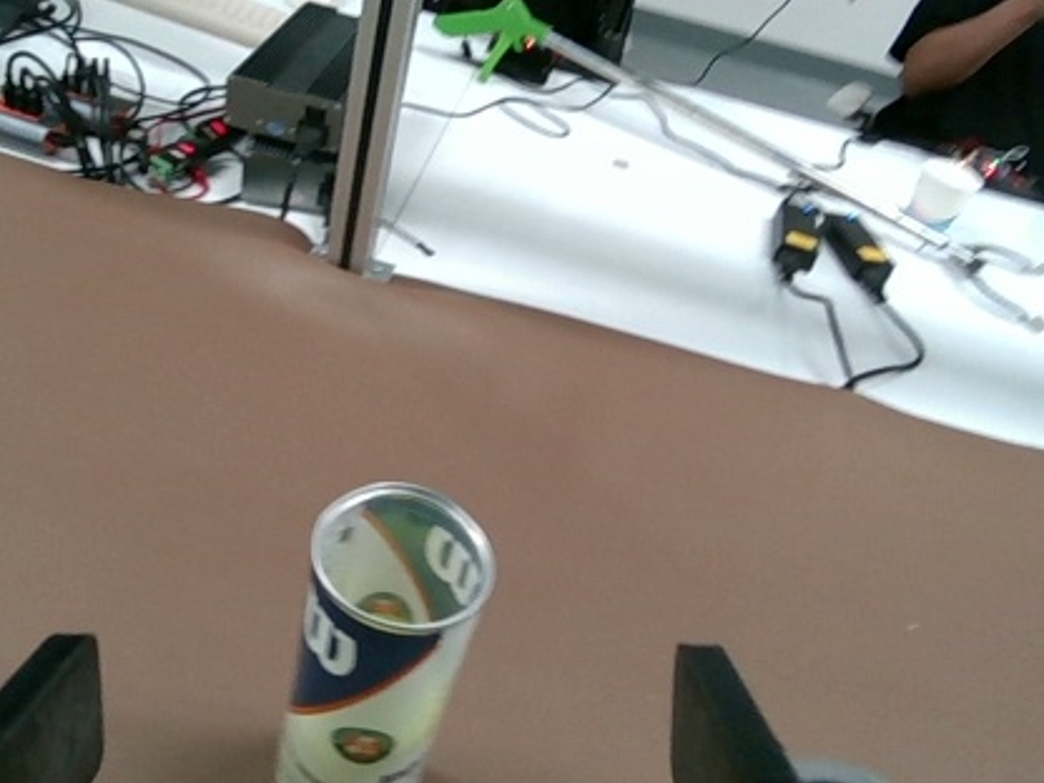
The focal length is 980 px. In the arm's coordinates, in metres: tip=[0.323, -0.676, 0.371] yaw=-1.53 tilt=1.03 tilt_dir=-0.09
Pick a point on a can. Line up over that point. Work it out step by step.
Can: at (405, 568)
Where the gripper would land: below the picture
Error right in the picture ≈ 0.031 m
Error up in the picture ≈ 0.196 m
Picture right, in the arm's axes = (cos(yaw), sin(yaw)) = (cos(-1.53), sin(-1.53)) = (0.041, -0.999)
Picture up, in the arm's axes = (-sin(yaw), cos(yaw)) = (0.999, 0.041)
Move = error right * picture right + error up * picture up = 0.031 * (0.041, -0.999) + 0.196 * (0.999, 0.041) = (0.197, -0.023) m
New position = tip + move = (0.323, -0.676) + (0.197, -0.023) = (0.520, -0.699) m
Distance to move = sqrt(0.197^2 + (-0.023)^2) = 0.198 m
Lined up to begin with (within 0.02 m)? 0.198 >= 0.02, so no
